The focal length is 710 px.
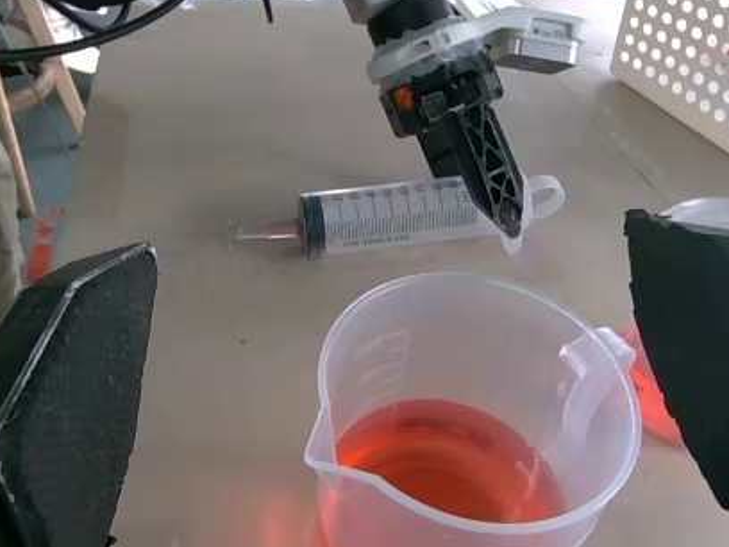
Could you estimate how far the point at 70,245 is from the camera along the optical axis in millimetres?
381

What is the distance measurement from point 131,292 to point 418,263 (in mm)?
306

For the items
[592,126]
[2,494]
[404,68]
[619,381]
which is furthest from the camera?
[592,126]

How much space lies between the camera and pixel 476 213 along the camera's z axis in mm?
401

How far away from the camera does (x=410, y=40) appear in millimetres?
355

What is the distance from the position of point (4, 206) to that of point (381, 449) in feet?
2.438

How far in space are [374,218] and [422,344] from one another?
0.494 feet

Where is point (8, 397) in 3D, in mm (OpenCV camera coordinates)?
(-32, 11, 61)

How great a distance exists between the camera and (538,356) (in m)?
0.246

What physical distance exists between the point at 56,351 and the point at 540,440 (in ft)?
0.705

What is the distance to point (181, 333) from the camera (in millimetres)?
333

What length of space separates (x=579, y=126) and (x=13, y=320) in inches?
20.20

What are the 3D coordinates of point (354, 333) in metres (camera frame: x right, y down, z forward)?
(-0.003, 0.018, 0.223)

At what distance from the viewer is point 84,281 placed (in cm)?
7.7

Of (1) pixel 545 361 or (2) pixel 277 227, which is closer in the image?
(1) pixel 545 361

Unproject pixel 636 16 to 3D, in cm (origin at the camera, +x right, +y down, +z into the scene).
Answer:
(20.8, -19.6, 53.3)

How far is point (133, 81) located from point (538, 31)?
1.094 feet

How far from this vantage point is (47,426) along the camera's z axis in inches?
2.59

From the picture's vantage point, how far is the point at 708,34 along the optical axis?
481mm

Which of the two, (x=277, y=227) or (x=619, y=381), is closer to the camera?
(x=619, y=381)

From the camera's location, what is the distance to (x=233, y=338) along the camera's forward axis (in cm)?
33.3

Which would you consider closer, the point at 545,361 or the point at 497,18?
the point at 545,361

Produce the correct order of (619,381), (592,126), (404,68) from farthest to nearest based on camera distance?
(592,126) → (404,68) → (619,381)
